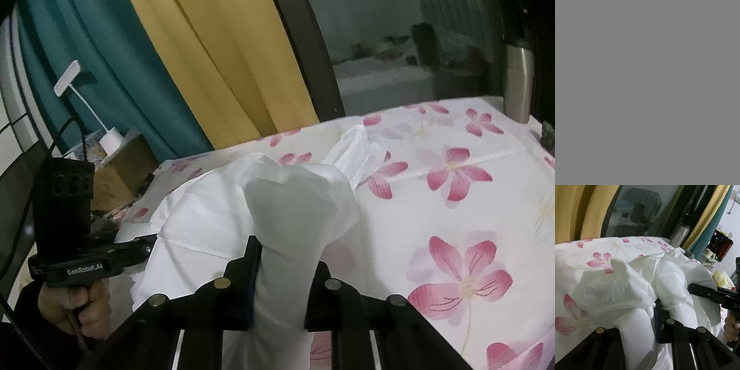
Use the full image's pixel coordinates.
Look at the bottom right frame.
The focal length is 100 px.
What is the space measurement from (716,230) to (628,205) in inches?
63.16

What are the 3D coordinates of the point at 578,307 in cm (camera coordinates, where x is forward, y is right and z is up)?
(14.5, -12.3, -5.4)

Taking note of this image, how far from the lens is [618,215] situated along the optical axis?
0.565m

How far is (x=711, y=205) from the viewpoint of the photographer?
640 mm

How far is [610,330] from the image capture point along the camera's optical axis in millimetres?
72

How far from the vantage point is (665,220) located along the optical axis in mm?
1022

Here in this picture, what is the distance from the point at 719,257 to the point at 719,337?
1711mm

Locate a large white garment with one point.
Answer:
[627,285]

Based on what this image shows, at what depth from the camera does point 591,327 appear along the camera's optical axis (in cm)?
12.5

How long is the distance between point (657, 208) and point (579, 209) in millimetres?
857

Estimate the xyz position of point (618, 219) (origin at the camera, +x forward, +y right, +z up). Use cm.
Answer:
(58.8, -20.2, 39.1)

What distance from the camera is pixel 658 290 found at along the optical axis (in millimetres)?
127

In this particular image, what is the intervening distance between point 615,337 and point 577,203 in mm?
335

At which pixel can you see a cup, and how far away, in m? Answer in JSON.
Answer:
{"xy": [708, 253], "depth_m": 0.969}

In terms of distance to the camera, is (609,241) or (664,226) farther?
(664,226)

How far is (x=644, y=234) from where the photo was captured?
874 mm

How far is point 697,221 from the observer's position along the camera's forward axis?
81.4cm

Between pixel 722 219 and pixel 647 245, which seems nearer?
pixel 647 245

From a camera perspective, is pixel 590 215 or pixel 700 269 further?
pixel 590 215
